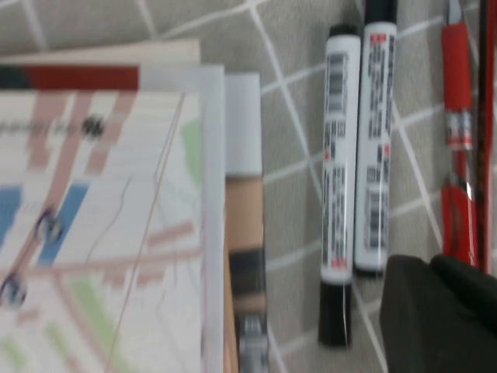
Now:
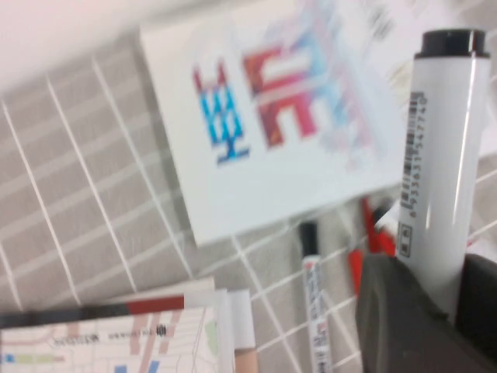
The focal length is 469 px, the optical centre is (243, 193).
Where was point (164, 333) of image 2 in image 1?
[98, 134]
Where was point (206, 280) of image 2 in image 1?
[184, 45]
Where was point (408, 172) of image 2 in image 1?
out of view
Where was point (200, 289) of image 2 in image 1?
[173, 60]
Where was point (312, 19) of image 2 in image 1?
out of view
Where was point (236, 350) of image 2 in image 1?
[228, 178]
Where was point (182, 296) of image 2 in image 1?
[136, 69]
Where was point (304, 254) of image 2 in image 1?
[373, 17]
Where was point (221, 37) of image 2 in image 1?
out of view
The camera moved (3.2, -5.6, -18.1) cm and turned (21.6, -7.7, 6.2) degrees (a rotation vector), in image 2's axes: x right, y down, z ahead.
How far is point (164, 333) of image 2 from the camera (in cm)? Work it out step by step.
In image 1: (98, 134)
Lens distortion: small
With the camera's turn undone = (98, 134) rotated by (-21.6, 7.7, -6.2) degrees = (166, 325)
Shift in y = 325 - 333 = -8 px, too small to triangulate
Depth ≈ 37.2 cm
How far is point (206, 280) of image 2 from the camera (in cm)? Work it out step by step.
In image 1: (184, 45)
Lens distortion: small
With the camera's turn undone = (184, 45) rotated by (-21.6, 7.7, -6.2) degrees = (244, 230)
Shift in y = 230 - 280 = -50 px
Pixels from centre = 230 - 193 = 37 px
Depth = (focal length × move down - pixels from centre × move ahead) / shift = (469 × (-5.6) - 37 × (-18.1)) / (-50) = (-2626.4 - (-669.7)) / (-50) = -1956.7 / (-50) = 39.1 cm
